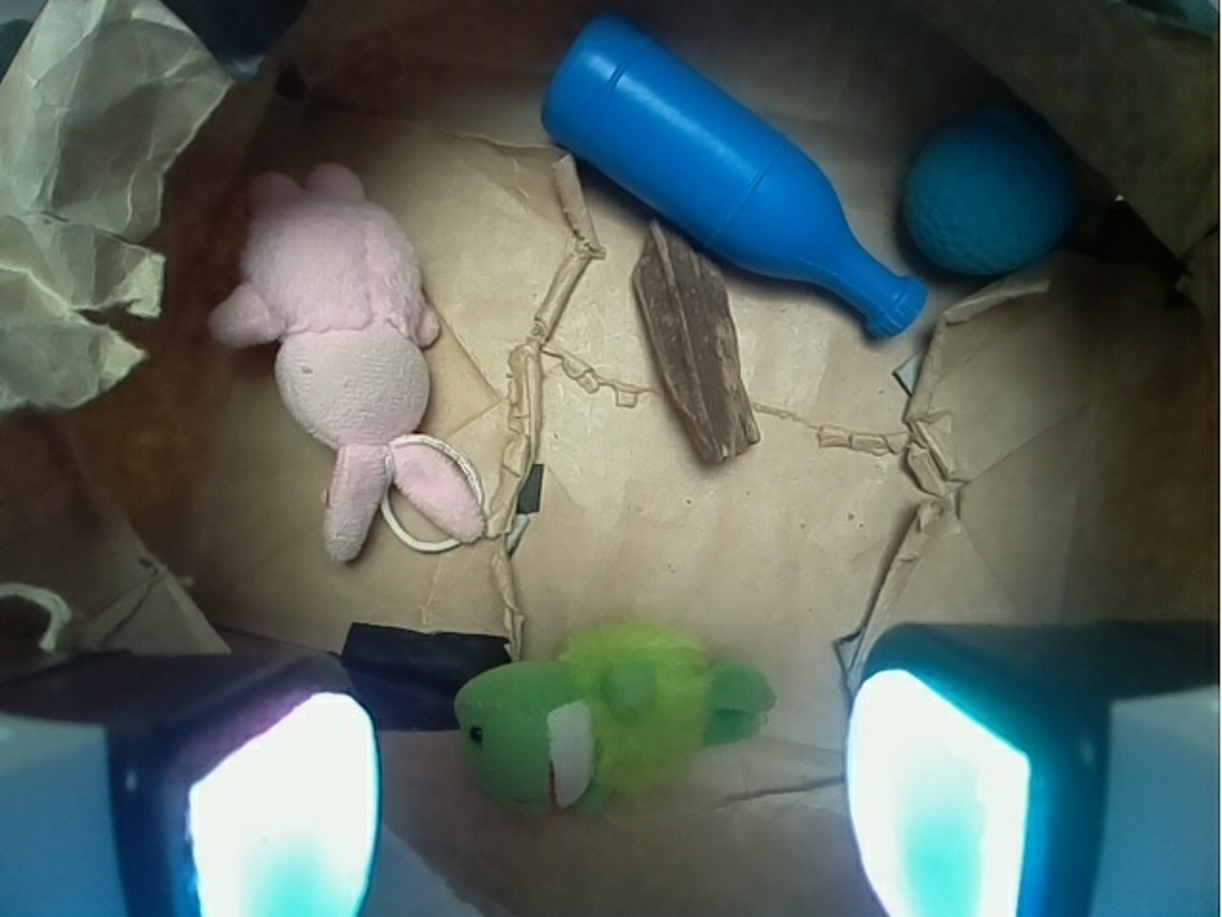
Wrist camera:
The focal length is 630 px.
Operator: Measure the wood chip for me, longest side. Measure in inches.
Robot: 2.6 in
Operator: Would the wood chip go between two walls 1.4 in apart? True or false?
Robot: true
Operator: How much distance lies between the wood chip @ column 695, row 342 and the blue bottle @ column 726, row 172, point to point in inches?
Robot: 1.6 in
